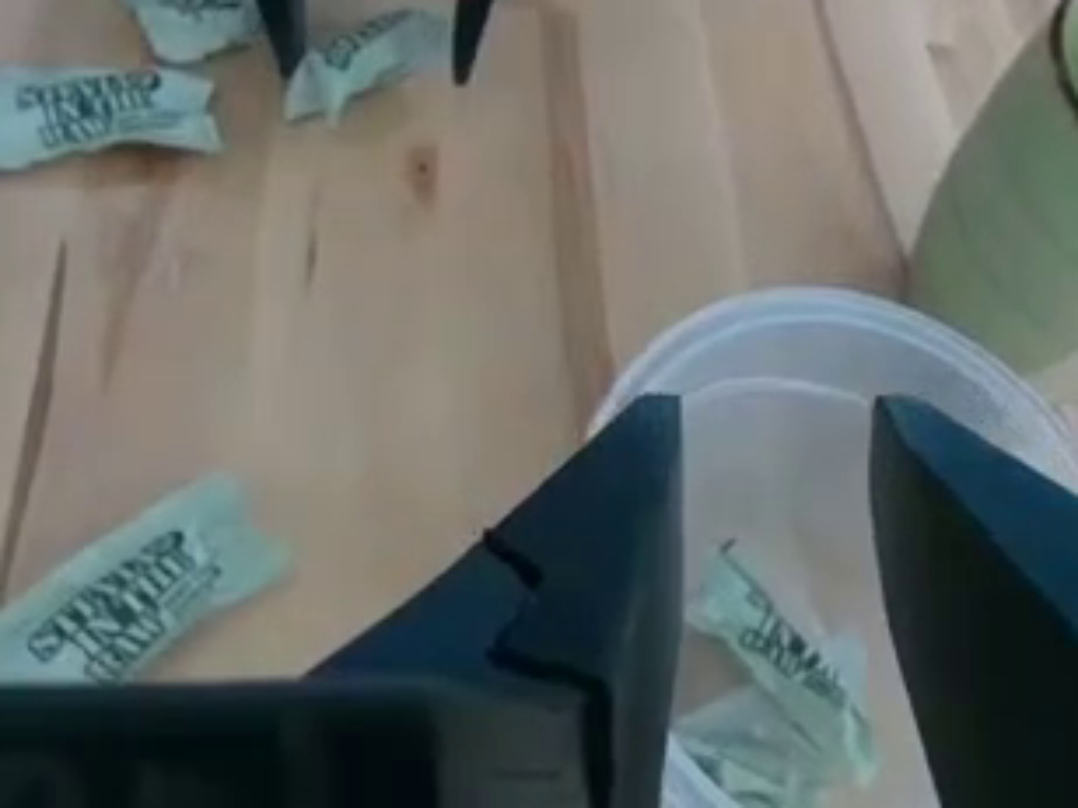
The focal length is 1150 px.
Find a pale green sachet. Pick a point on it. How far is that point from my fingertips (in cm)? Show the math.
Where the fingertips would meet: at (805, 457), depth ≈ 10.9 cm
Pale green sachet: at (190, 561), depth ≈ 22.9 cm
Ahead = object depth - fingertip depth = 22.9 - 10.9 = 12.0 cm
Right of the fingertips ≈ -11.2 cm
Down from the fingertips ≈ 4.2 cm
Distance = sqrt(ahead^2 + right^2 + down^2) = sqrt(12.0^2 + (-11.2)^2 + 4.2^2) = 16.9 cm
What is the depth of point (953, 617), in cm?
8.8
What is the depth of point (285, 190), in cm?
29.2
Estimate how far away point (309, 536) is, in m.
0.25
